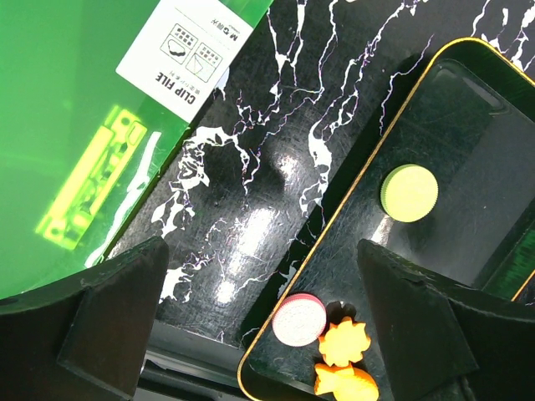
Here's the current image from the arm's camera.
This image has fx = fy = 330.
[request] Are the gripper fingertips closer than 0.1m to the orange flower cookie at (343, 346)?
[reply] no
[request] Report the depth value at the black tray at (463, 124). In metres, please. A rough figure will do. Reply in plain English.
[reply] Depth: 0.25m.
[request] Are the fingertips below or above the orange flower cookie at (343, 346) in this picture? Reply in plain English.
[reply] In the picture, the fingertips are above the orange flower cookie at (343, 346).
